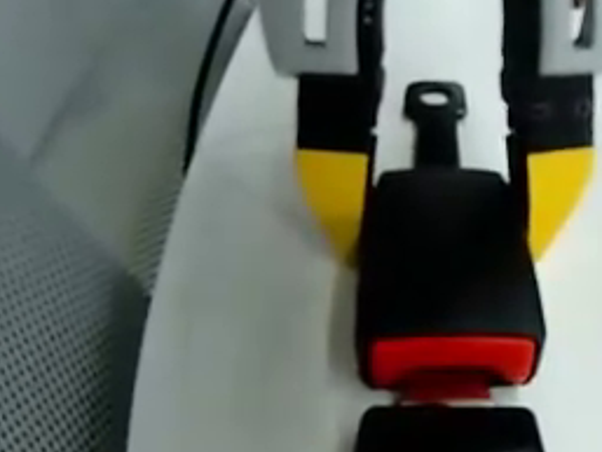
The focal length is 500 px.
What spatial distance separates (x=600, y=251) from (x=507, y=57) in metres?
0.08

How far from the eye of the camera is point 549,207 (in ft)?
0.44

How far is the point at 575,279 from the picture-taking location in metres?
0.15

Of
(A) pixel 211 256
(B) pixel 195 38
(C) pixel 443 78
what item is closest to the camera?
(A) pixel 211 256

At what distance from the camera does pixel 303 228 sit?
18.8cm

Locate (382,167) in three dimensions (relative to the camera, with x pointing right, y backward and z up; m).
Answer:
(0.033, -0.200, 0.024)

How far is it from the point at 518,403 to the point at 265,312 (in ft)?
0.29

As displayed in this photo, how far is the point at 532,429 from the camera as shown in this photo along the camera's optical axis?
10.5cm

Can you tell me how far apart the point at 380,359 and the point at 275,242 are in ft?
0.25

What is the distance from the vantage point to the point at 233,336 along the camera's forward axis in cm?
16.4

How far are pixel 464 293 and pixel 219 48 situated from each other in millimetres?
240

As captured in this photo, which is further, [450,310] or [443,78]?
[443,78]

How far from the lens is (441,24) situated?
0.898ft

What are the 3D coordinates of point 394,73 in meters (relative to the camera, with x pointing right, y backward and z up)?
(0.045, -0.244, 0.079)

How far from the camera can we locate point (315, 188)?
145 millimetres

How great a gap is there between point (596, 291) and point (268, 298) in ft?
0.37

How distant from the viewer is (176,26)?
27.1 centimetres

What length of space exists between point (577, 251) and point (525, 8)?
0.09 meters

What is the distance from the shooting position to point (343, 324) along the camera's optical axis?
15.8cm

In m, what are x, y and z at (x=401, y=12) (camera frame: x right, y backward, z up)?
(0.056, -0.290, 0.136)

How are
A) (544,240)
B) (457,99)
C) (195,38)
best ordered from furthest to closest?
(195,38) > (457,99) > (544,240)

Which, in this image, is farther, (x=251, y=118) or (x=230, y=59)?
(x=230, y=59)

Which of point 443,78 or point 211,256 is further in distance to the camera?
point 443,78
